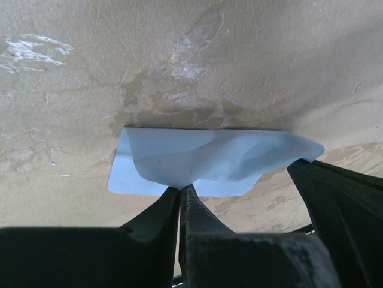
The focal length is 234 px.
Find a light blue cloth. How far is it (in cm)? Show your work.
Location: (209, 158)
Edges: (113, 161), (289, 164)
Size in the image = sqrt((289 - 113)**2 + (164 - 161)**2) = 176 px
Actual size ~ 12.3 cm
Distance = focal length * actual size / size in the image = 234 * 12.3 / 176 = 16.4 cm
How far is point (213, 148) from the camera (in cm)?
15.3
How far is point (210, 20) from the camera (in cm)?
11.5
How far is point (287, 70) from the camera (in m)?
0.148
